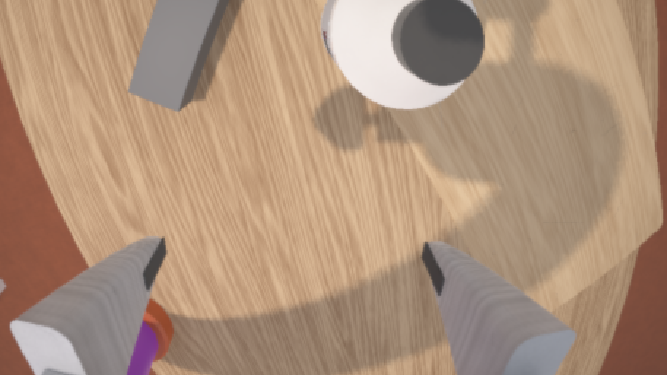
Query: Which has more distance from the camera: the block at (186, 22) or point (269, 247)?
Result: Point (269, 247).
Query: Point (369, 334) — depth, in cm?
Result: 36.8 centimeters.
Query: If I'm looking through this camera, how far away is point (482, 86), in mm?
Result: 273 millimeters.
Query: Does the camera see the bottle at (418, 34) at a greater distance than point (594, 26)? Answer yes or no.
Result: No.
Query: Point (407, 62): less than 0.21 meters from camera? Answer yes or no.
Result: Yes.
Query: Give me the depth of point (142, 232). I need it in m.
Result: 0.304 meters.
